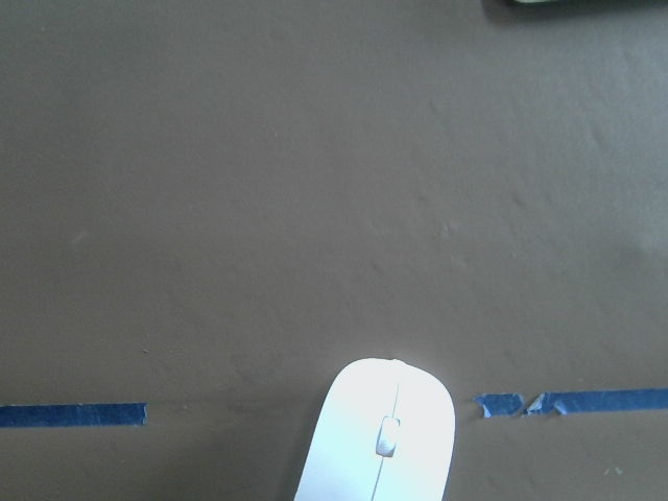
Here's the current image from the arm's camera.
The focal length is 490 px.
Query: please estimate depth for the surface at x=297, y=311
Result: Approximately 0.208 m
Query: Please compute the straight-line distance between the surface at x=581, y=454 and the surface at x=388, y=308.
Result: Approximately 0.111 m
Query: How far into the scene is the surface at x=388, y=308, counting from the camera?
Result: Approximately 0.210 m
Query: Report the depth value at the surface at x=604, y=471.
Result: Approximately 0.220 m
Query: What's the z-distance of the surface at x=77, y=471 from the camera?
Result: Approximately 0.209 m
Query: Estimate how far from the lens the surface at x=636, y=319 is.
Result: Approximately 0.215 m
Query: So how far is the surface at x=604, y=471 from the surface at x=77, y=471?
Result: Approximately 0.234 m
